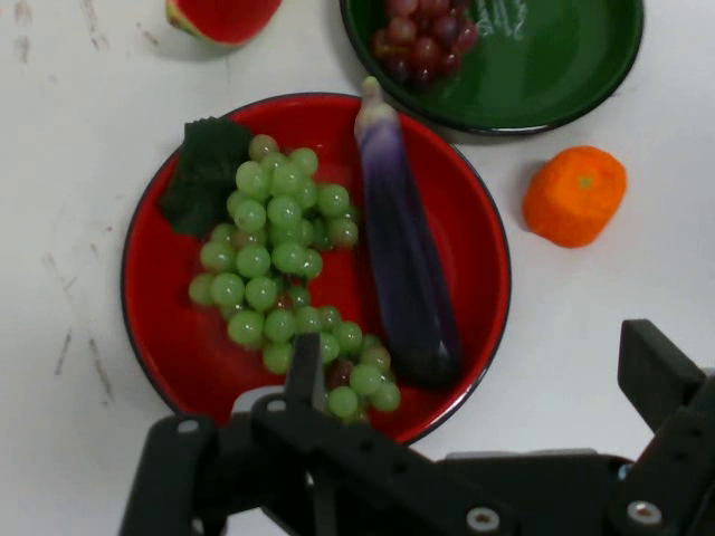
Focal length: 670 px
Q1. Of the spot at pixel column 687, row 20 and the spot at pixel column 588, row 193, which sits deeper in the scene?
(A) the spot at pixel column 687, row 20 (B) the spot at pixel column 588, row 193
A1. (A)

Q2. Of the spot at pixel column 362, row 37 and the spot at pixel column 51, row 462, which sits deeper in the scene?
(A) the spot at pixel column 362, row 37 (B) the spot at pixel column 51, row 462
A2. (A)

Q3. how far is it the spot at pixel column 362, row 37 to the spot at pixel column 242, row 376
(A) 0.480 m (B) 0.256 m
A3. (B)

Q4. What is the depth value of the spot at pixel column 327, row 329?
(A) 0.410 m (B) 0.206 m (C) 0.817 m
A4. (A)

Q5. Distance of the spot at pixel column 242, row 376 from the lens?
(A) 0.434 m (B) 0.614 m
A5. (A)

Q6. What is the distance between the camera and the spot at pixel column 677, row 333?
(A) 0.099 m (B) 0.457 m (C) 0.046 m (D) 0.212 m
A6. (B)

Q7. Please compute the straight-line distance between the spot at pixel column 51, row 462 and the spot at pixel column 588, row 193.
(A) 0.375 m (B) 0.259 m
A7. (A)

